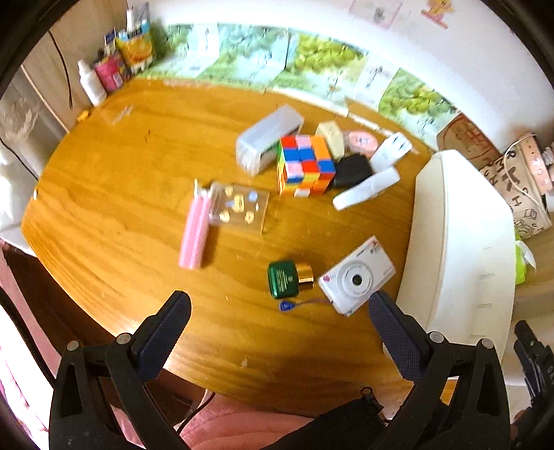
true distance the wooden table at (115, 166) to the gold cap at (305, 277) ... 32.9 centimetres.
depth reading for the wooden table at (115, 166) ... 25.7 centimetres.
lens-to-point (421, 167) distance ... 31.6 centimetres.
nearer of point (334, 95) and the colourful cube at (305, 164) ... The colourful cube at (305, 164).
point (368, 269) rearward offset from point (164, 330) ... 15.4 centimetres.
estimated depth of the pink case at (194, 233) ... 22.1 centimetres.
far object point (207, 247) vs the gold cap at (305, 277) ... Point (207, 247).
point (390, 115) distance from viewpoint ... 34.5 centimetres.
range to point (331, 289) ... 22.1 centimetres.
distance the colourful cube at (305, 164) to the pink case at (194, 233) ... 14.1 centimetres.
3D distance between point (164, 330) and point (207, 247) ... 16.9 centimetres.
